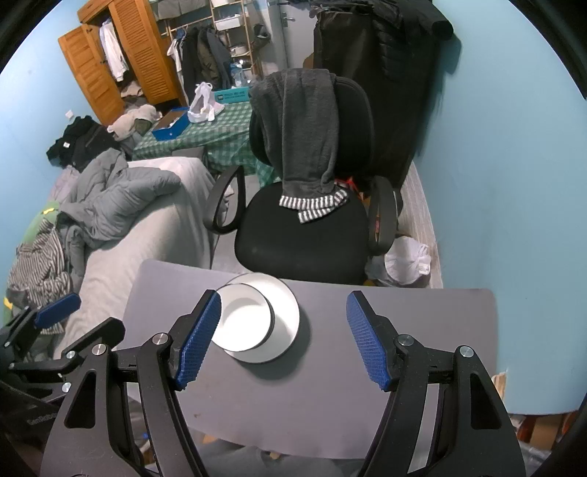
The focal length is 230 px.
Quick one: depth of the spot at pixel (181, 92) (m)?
Around 1.649 m.
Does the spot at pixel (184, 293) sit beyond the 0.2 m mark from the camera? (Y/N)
Y
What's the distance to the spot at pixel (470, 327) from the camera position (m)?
Roughly 0.355 m.
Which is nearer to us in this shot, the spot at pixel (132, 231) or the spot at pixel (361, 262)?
The spot at pixel (361, 262) is the nearer one.
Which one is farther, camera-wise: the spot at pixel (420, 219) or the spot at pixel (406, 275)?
The more distant is the spot at pixel (420, 219).
